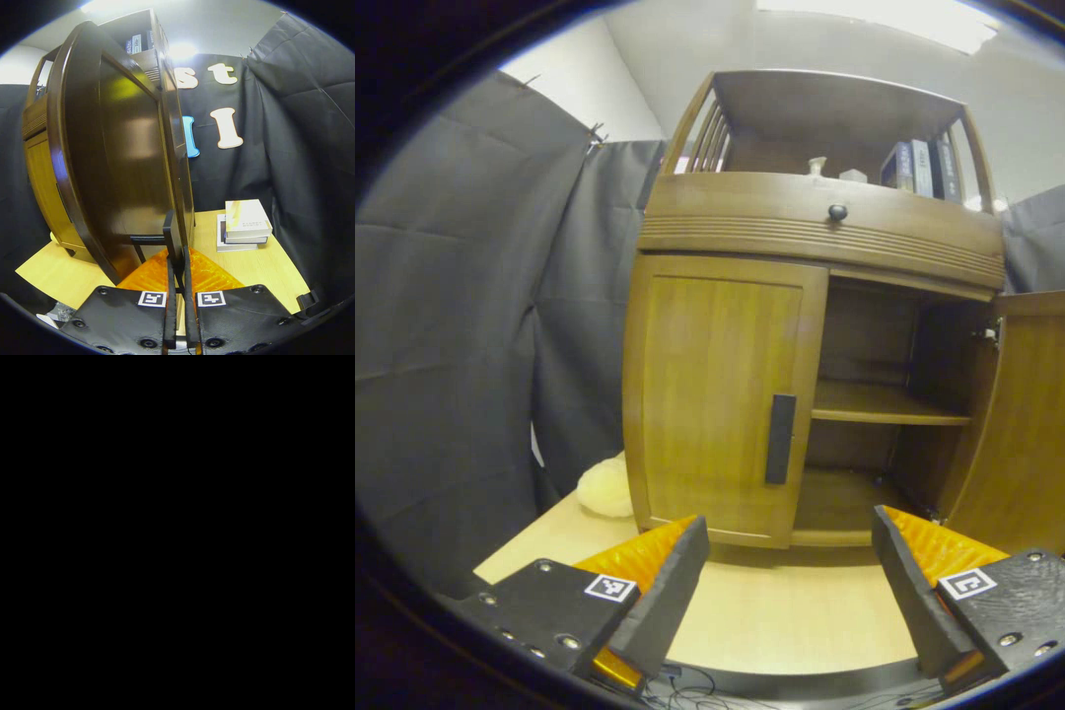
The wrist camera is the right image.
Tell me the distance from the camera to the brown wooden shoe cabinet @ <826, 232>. 292 mm
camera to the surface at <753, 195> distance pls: 299 mm
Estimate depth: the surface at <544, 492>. 881 mm
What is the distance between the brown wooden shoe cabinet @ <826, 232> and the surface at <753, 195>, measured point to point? 92 mm
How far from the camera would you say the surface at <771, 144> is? 567 mm
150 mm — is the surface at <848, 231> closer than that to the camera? no
